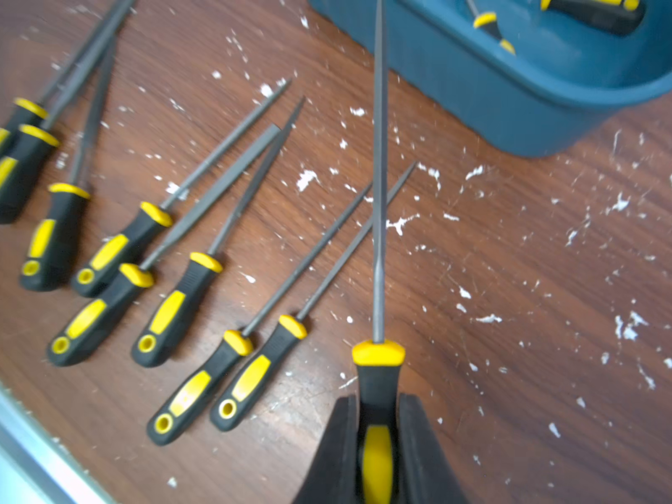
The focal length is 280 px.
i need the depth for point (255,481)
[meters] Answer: approx. 0.156 meters
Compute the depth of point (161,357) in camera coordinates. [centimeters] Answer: approx. 16.4 centimeters
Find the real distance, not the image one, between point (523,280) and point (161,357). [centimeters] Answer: approx. 21.0 centimeters
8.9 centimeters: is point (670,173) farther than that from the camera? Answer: yes
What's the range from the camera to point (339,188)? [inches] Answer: approx. 7.3 inches
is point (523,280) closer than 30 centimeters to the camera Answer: yes
